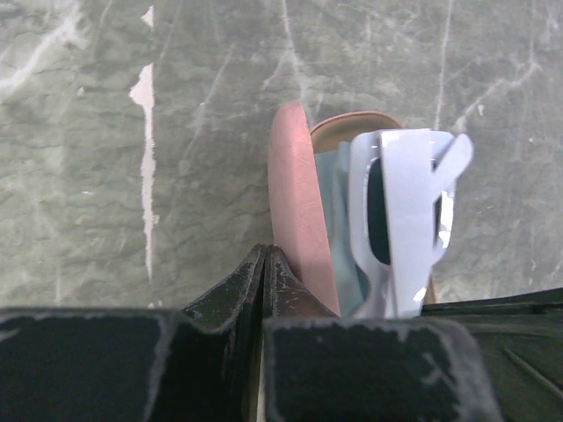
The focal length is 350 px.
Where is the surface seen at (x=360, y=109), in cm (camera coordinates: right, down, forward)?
(5.2, -6.7, 22.3)

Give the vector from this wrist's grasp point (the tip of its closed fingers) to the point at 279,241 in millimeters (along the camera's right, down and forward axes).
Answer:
(-2, -7, -1)

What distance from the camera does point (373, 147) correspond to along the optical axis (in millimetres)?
144

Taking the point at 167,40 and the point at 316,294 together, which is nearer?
the point at 316,294

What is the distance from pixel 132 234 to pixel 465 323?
142 millimetres

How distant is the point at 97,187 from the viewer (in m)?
0.15

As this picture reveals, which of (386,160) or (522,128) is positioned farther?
(522,128)

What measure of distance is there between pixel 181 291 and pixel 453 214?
0.20m

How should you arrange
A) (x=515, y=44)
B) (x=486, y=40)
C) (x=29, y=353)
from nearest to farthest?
(x=29, y=353) < (x=486, y=40) < (x=515, y=44)

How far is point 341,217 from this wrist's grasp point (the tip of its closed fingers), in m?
0.04

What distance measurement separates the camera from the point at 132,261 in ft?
0.51

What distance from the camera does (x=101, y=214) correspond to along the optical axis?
151 millimetres

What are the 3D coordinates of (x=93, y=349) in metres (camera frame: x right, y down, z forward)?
(-0.017, 0.012, 0.031)

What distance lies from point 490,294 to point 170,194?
10.15 inches

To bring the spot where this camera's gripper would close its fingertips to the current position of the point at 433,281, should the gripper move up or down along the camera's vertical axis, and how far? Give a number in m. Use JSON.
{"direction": "down", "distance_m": 0.030}

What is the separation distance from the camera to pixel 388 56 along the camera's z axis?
238 mm

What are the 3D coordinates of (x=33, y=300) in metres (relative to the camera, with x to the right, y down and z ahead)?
(-0.099, 0.035, 0.137)

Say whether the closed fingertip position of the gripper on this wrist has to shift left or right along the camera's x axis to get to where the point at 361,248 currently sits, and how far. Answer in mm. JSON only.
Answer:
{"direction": "right", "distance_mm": 35}

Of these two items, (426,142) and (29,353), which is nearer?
(29,353)

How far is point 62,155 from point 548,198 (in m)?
0.39

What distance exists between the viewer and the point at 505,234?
0.949 ft

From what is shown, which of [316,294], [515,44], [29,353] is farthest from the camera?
[515,44]

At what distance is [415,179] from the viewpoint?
0.439ft

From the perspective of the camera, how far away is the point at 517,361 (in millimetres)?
119

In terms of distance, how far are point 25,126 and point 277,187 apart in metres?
0.11

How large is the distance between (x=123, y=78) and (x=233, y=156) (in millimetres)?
62

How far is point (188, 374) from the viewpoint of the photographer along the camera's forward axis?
1.40 inches
